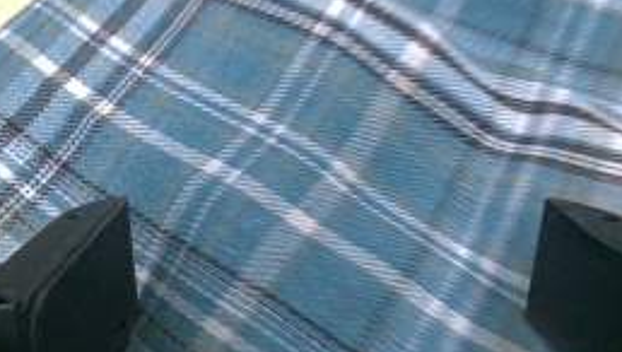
Seen from the camera, the surface at (121, 112) lies at a depth of 170 millimetres.
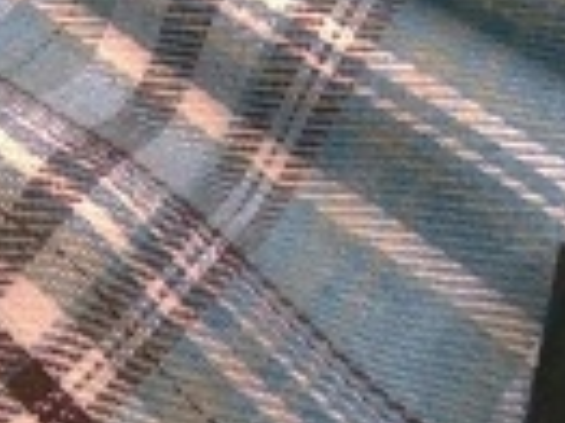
Seen from the camera, the surface at (506, 58) lies at a depth of 108 millimetres.
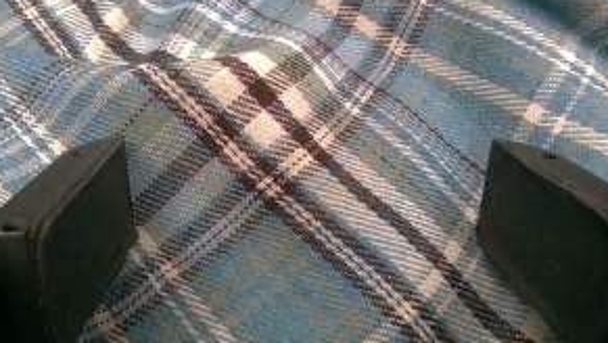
Seen from the camera, the surface at (105, 254) lies at a depth of 75 millimetres.
